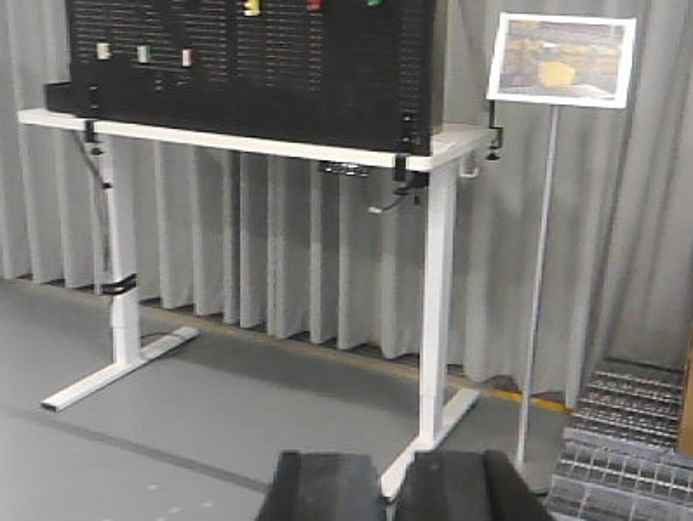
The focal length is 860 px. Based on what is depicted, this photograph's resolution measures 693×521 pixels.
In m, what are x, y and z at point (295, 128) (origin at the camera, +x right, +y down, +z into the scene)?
(-0.114, -0.298, 1.956)

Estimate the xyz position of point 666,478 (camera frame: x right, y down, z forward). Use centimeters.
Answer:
(70.1, 47.8, 185.1)

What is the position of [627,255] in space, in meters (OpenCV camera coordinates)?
(0.787, -0.015, 2.379)

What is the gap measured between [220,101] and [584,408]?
1.144 metres

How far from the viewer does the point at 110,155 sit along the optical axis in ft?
8.161

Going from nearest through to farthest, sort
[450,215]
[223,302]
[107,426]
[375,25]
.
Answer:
[375,25]
[450,215]
[107,426]
[223,302]

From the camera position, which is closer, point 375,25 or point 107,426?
point 375,25

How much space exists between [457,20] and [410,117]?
62.0 cm

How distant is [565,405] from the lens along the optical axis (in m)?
2.474

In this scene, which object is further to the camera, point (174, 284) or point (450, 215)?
point (174, 284)

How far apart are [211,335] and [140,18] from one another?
1236 millimetres

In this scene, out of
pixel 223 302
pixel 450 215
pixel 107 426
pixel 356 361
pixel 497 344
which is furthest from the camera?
pixel 223 302

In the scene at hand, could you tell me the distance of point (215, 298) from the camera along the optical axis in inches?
120.41

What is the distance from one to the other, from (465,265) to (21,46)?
5.938 ft

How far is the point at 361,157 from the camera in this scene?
185.6cm

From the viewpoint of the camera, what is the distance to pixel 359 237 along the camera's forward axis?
2.693m

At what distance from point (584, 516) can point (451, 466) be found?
180.7 centimetres

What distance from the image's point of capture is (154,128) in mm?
2114

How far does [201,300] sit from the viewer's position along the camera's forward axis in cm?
307.4

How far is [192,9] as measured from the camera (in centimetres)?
199.4

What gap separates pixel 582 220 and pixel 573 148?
20.0 cm

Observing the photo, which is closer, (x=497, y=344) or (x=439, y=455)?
(x=439, y=455)

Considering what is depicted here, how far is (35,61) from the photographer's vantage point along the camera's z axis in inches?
124.99
